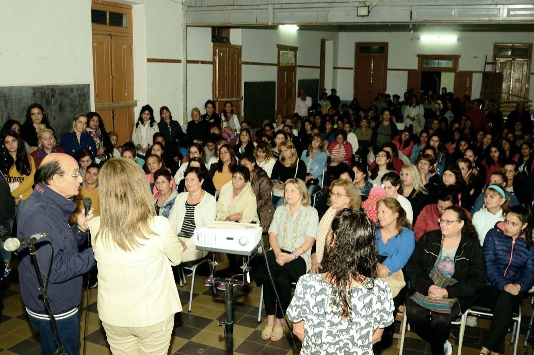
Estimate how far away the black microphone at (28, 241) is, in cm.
194.6
